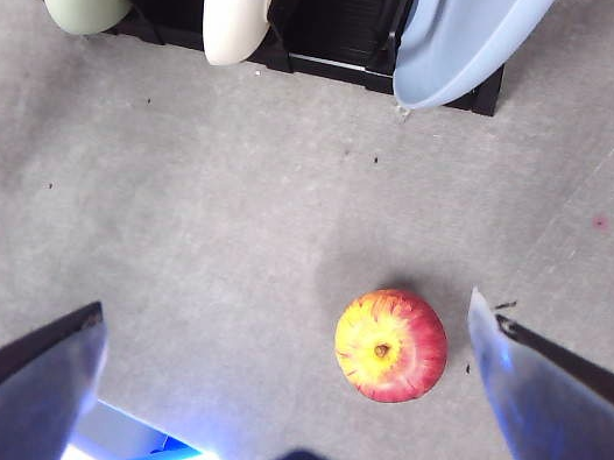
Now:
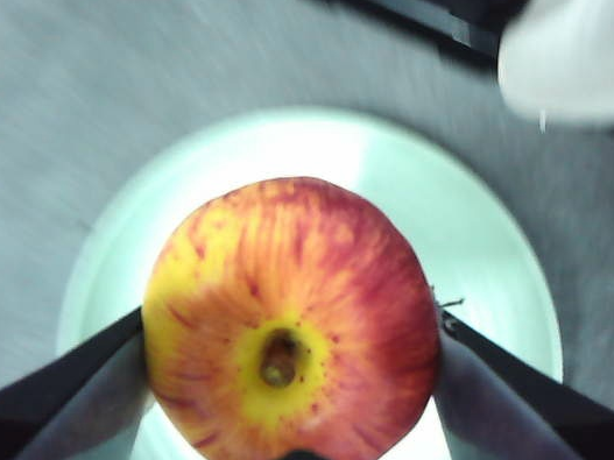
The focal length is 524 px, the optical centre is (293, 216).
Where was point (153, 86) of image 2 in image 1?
[73, 108]
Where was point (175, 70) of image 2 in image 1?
[83, 97]
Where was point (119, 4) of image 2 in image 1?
[50, 70]
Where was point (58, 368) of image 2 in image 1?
on the gripper
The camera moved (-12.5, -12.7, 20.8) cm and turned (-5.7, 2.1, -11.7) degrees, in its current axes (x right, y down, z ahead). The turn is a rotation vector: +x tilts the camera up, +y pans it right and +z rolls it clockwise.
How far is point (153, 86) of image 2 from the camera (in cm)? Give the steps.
In image 1: (73, 108)
Lens distortion: small
Corrected for the turn = (73, 108) rotated by (5.7, -2.1, 11.7) degrees = (76, 4)
Shift in y = 4 - 86 = -82 px
Pixels from centre = 4 - 216 = -212 px
Depth = (focal length × move down - pixels from centre × move ahead) / shift = (524 × (-12.7) - (-212) × 20.8) / (-82) = (-6654.8 - (-4409.6)) / (-82) = -2245.2 / (-82) = 27.4 cm
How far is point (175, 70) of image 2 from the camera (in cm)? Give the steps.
In image 1: (83, 97)
Lens distortion: small
Corrected for the turn = (83, 97) rotated by (5.7, -2.1, 11.7) degrees = (89, -6)
Shift in x = 89 - 175 = -86 px
Pixels from centre = 89 - 293 = -204 px
Depth = (focal length × move right - pixels from centre × move ahead) / shift = (524 × (-12.5) - (-204) × 20.8) / (-86) = (-6550 - (-4243.2)) / (-86) = -2306.8 / (-86) = 26.8 cm
